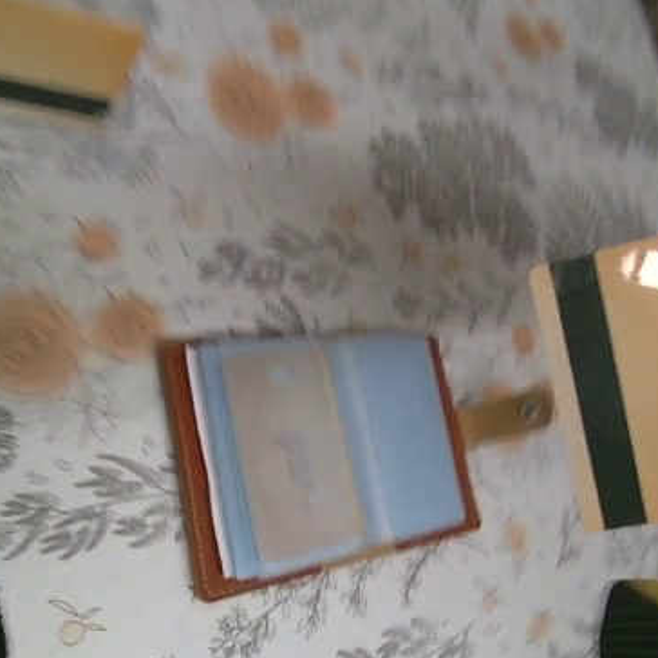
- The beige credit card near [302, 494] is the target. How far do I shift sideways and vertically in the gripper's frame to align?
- It's 0.4 cm right and 10.8 cm down in the gripper's frame.
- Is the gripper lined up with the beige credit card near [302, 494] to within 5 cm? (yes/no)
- No.
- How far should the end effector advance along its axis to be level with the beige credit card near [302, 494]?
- 17.1 cm more.
